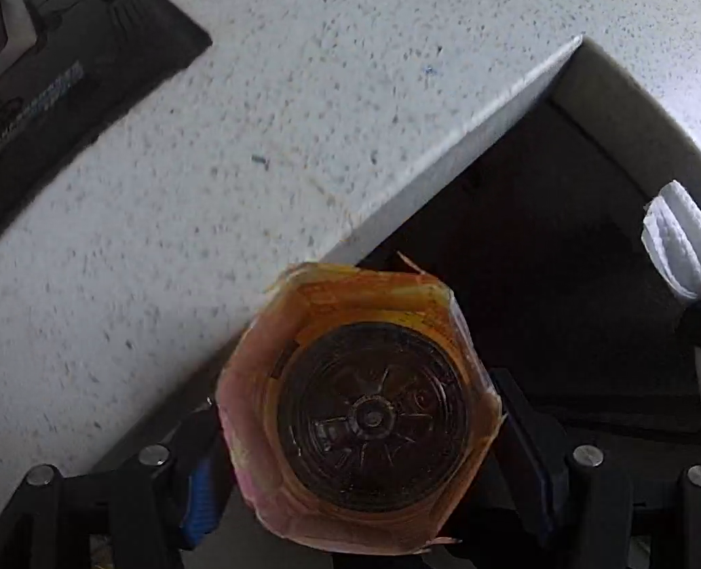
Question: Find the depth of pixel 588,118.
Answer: Roughly 17.2 centimetres.

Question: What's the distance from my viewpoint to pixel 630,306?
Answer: 27.0 centimetres from the camera.

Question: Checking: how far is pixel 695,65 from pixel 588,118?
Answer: Just about 8.1 centimetres.

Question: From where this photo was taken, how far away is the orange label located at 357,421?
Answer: It's roughly 8.7 centimetres from the lens.

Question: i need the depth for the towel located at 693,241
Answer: It's roughly 11.0 centimetres from the lens.

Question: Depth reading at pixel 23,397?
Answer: Somewhere near 11.6 centimetres.

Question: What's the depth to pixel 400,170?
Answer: Close to 13.0 centimetres.

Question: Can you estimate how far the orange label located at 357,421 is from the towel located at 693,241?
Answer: That's roughly 13.0 centimetres.

